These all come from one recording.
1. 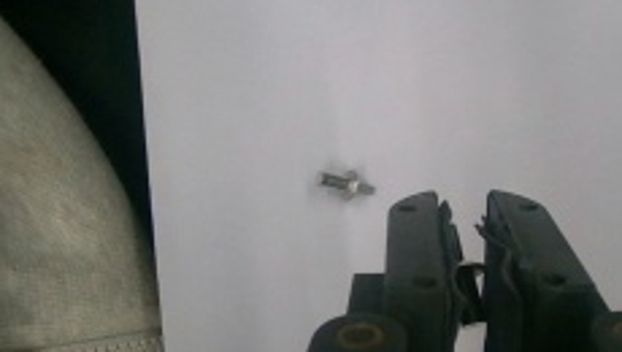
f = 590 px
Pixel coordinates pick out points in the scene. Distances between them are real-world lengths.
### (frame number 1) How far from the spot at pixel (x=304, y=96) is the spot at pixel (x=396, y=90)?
2.7 cm

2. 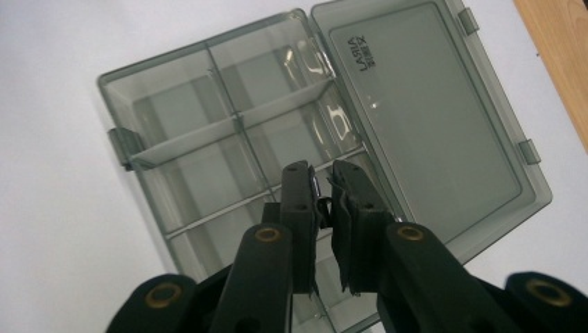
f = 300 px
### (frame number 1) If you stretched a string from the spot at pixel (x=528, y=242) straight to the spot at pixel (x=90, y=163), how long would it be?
19.1 cm

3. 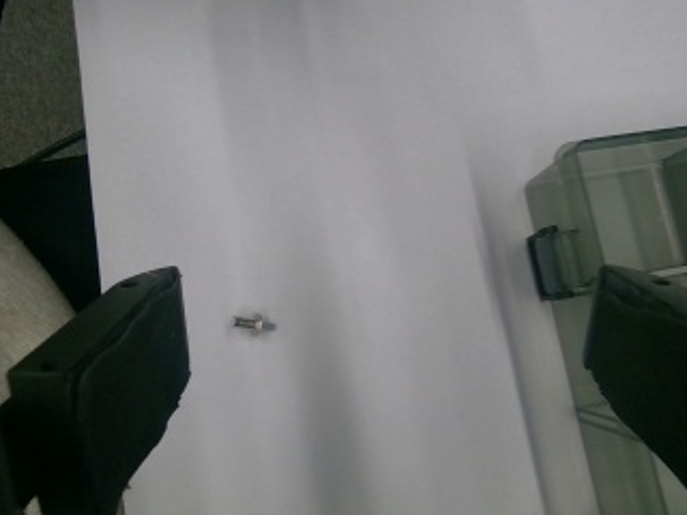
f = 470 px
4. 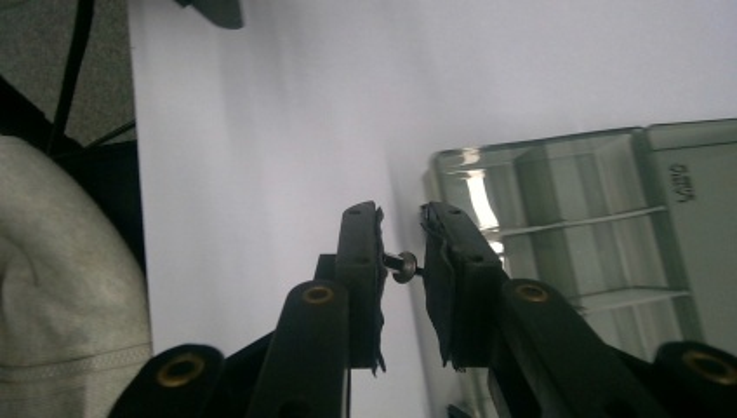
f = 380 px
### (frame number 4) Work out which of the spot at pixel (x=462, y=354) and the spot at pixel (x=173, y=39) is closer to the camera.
the spot at pixel (x=462, y=354)

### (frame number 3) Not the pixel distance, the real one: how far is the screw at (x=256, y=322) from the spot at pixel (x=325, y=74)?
10.9 cm

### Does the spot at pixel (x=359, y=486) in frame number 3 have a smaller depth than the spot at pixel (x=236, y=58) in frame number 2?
yes

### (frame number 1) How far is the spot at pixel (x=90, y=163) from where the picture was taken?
23.8 cm

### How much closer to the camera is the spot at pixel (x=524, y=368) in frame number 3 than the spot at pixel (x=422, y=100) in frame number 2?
4.7 cm

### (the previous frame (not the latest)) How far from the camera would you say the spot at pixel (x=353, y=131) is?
19.7 cm

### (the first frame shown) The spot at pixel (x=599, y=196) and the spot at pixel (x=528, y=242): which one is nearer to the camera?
the spot at pixel (x=528, y=242)

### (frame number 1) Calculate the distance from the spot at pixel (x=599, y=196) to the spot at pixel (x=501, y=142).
3.3 cm

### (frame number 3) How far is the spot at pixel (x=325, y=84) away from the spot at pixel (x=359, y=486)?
16.3 cm

